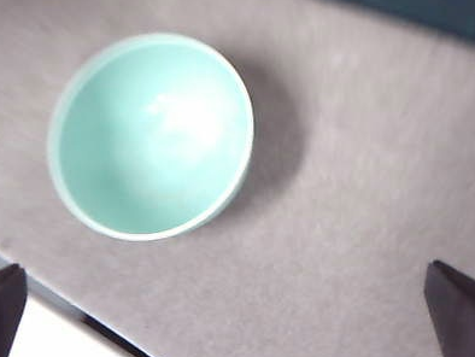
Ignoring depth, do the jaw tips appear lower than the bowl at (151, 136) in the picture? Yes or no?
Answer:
Yes.
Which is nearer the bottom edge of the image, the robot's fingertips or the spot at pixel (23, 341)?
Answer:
The spot at pixel (23, 341) is closer to the bottom edge than the robot's fingertips.
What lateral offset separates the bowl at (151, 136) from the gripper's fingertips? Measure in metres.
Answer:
0.049 metres to the left or so.
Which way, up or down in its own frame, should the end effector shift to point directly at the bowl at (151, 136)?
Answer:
You'd move down.
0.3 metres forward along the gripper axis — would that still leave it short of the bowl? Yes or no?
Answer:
no
